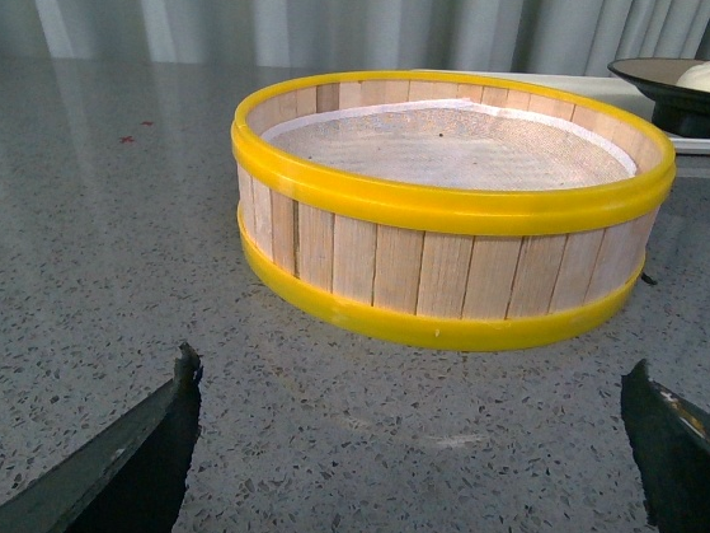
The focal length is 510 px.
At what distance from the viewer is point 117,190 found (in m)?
0.325

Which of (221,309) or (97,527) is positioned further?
(221,309)

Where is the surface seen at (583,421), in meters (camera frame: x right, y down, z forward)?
(0.079, 0.054, 0.173)

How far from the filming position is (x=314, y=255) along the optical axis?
0.203 meters

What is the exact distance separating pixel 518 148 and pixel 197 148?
24.2 centimetres

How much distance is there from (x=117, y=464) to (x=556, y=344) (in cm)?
18.1

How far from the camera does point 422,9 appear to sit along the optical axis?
0.699 meters

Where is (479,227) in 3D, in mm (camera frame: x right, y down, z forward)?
(43, -13, 173)

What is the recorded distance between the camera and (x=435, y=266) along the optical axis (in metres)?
0.184

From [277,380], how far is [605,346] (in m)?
0.135

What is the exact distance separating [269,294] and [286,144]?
0.112 meters

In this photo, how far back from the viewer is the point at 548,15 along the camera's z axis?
27.80 inches

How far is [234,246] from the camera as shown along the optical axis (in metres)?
0.268

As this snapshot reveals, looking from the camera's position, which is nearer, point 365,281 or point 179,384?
point 179,384

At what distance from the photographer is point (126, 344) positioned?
0.648ft

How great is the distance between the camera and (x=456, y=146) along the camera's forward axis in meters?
0.342

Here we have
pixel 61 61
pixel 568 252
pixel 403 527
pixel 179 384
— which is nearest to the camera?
pixel 179 384

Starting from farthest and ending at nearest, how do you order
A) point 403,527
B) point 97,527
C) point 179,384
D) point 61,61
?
point 61,61
point 403,527
point 179,384
point 97,527

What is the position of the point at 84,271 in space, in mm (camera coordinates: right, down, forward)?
(-129, 2, 242)

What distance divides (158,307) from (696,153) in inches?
18.25

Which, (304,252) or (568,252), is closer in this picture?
(568,252)

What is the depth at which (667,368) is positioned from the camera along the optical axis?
199 mm

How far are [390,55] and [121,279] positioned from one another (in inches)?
23.24
